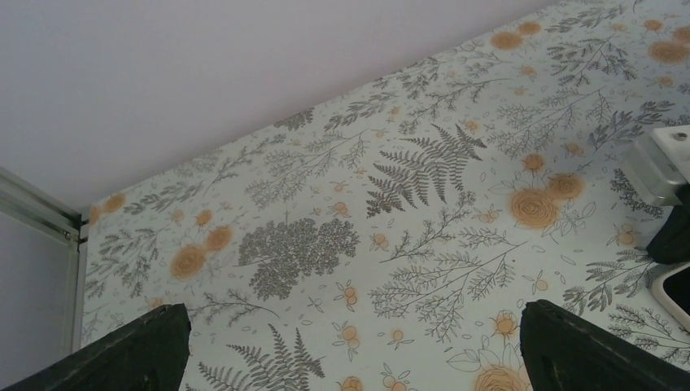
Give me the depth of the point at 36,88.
~35.3cm
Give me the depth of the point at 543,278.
~30.5cm
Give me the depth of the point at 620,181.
~34.0cm
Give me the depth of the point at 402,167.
~39.9cm
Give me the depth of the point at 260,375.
~30.7cm
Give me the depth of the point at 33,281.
~40.0cm
